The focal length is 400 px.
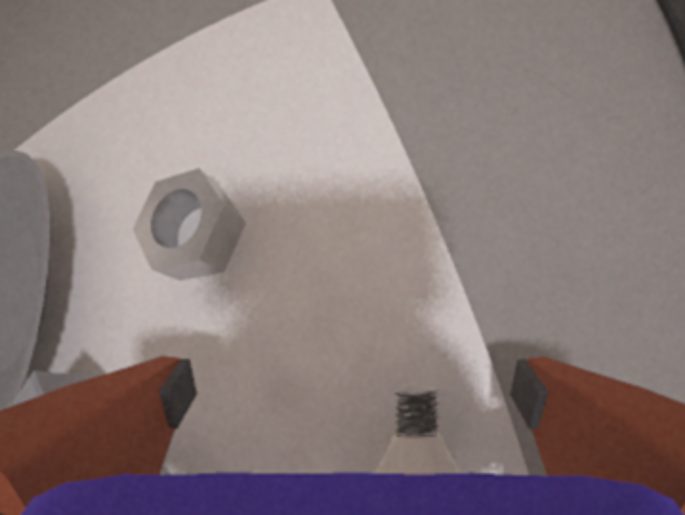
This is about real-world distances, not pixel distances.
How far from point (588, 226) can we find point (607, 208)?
0.41 inches

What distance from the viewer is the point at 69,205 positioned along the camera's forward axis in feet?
0.526

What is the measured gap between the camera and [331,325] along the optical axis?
121mm

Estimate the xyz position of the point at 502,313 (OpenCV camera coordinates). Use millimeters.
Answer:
(48, 17, 114)

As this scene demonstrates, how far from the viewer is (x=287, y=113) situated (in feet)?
0.476

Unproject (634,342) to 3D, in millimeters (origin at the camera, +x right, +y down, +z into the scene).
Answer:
(91, 28, 101)

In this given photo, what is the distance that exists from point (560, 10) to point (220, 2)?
6.74 inches

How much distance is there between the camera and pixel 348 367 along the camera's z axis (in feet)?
0.383

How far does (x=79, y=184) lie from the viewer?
162 millimetres

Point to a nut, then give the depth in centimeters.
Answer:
(168, 222), 13.5 centimeters

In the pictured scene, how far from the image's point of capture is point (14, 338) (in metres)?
0.144

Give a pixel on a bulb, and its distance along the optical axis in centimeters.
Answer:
[416,435], 9.2 centimeters

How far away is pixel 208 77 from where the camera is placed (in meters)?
0.160

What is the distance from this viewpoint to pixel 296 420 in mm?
115

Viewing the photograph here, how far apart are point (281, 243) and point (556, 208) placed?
0.091 meters
